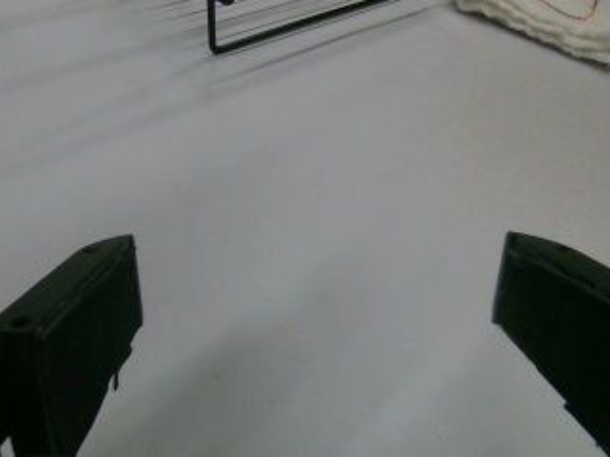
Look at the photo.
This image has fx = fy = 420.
Q: Where along the depth axis is pixel [81, 141], counting from the camera?
A: 19 cm.
Q: depth from camera for pixel [130, 404]
A: 12 cm.
Q: Could you check if pixel [88, 271] is closer to the camera than 10 cm? Return a boolean.
A: True
Q: Compute the depth of pixel [25, 284] in camera coordinates.
A: 14 cm.
Q: How far into the scene is pixel [464, 18], counting from the camera?
A: 33 cm.
Q: Please report the distance between the lens and pixel [344, 273].
A: 17 cm.
Q: What distance is there between pixel [344, 273] and pixel [464, 18]?
A: 27 cm.
